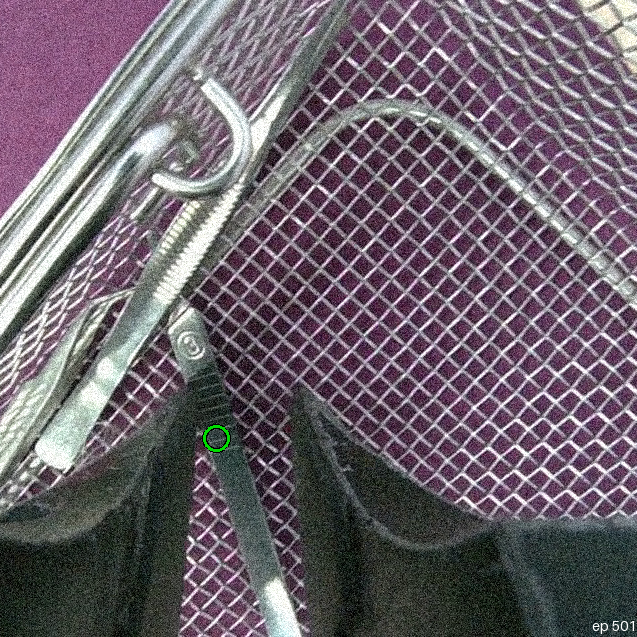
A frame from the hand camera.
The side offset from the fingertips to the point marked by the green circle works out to 0.7 cm left.
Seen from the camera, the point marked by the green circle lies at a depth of 15.3 cm.
